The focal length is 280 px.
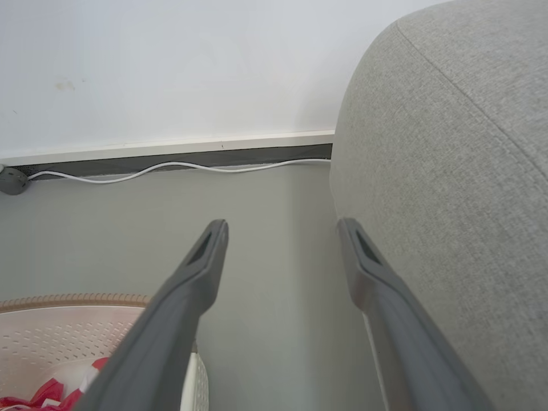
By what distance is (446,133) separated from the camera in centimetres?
15.4

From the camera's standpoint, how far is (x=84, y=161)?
1.758 ft

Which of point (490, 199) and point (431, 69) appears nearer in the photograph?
point (490, 199)

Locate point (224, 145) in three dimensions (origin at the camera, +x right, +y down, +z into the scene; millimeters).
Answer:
(-91, -110, 520)

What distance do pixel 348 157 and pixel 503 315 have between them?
19.1 cm

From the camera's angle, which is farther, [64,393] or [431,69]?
[64,393]

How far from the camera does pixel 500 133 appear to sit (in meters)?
0.131

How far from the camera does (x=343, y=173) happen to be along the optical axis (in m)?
0.297

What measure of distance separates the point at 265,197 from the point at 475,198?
1.243 feet

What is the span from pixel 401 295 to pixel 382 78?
0.197 m

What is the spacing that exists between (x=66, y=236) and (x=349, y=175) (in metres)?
0.471

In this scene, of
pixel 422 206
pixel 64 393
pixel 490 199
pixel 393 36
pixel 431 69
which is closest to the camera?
pixel 490 199

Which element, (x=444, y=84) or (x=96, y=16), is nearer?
(x=444, y=84)

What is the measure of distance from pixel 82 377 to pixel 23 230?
1.015 ft

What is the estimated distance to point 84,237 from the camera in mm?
465

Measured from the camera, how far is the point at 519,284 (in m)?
0.106

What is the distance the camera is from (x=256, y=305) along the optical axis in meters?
0.376

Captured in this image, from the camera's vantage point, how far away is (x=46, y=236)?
47.0 centimetres

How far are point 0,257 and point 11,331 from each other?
25.3 cm

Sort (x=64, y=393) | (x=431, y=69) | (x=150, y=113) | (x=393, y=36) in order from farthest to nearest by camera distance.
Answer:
(x=150, y=113), (x=64, y=393), (x=393, y=36), (x=431, y=69)

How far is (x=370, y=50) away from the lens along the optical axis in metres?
0.260

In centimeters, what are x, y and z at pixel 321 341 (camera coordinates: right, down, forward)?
(5.7, 16.4, 34.1)

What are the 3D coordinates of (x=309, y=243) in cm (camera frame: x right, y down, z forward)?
(5.3, 5.8, 42.9)
